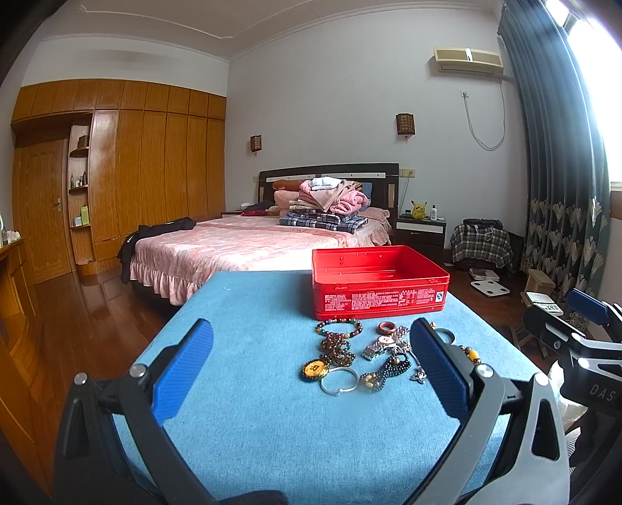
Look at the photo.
Q1. Tell me the distance from the viewpoint to pixel (117, 243). [cm] Use a full sentence.
A1. The depth at pixel (117, 243) is 228 cm.

Q2. What is the depth value of pixel (427, 256) in cm? Use a full sentence.
A2. The photo places pixel (427, 256) at a depth of 205 cm.

Q3. How far away from the viewer does pixel (247, 343) sit in cm? Use a full sentence.
A3. The z-distance from the camera to pixel (247, 343) is 32 cm.

Q4. Checking: how far is pixel (351, 104) from pixel (247, 343) in cm? Use a full sentence.
A4. The segment joining pixel (351, 104) and pixel (247, 343) has a length of 291 cm.

Q5. Distance between pixel (117, 243) and pixel (427, 256) please
[cm] Tell me briefly.
A5. Straight-line distance, pixel (117, 243) to pixel (427, 256): 354 cm.

